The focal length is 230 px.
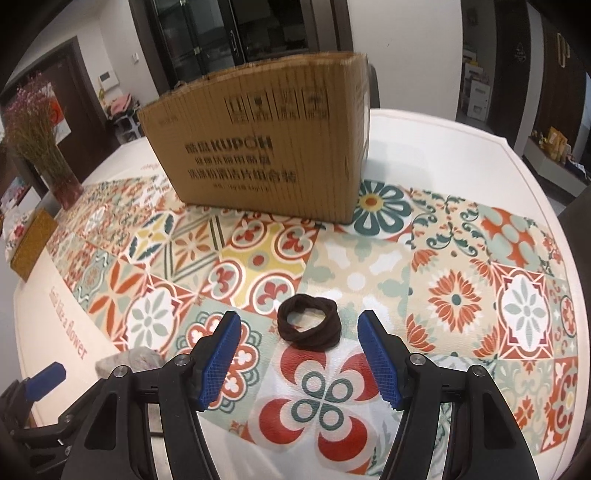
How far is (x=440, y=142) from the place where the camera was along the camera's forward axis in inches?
12.06

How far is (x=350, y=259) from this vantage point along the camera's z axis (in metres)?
0.196

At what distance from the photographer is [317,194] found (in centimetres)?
19.4

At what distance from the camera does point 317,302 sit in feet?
0.554

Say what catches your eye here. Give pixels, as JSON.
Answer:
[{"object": "hair tie", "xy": [308, 327]}]

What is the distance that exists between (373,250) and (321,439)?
0.160 meters

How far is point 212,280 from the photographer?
0.670 feet

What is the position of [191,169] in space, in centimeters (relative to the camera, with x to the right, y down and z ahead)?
(-11.8, -9.4, 21.8)

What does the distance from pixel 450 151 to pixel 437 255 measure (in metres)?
0.233

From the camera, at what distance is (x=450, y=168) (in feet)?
0.850

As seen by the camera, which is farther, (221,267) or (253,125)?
(221,267)

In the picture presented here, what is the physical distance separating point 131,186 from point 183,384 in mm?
509

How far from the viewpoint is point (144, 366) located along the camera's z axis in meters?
0.137

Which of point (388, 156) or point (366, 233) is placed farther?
point (388, 156)

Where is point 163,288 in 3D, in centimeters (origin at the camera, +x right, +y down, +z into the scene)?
(-14.2, 3.6, 20.8)

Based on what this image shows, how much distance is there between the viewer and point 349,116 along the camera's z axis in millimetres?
130

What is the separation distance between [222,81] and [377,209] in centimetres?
19.0

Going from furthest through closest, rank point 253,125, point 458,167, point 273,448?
point 458,167 → point 253,125 → point 273,448
